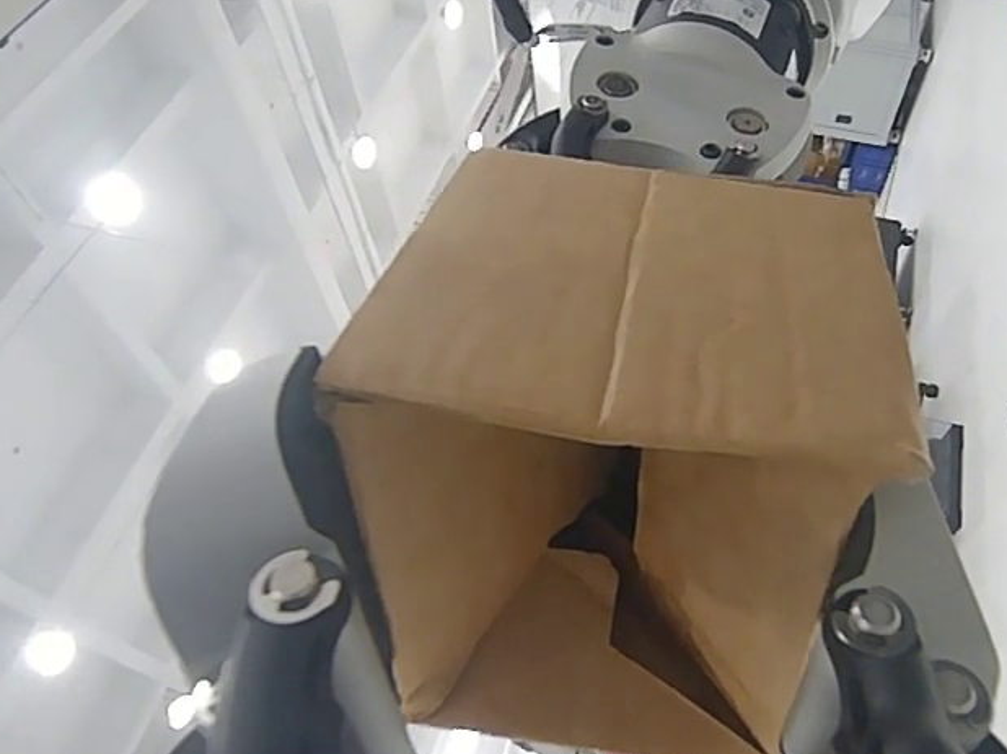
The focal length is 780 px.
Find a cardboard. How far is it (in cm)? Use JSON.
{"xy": [615, 404], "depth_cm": 10.5}
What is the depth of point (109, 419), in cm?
487.2
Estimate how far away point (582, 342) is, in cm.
11.4
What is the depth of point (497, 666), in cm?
16.3
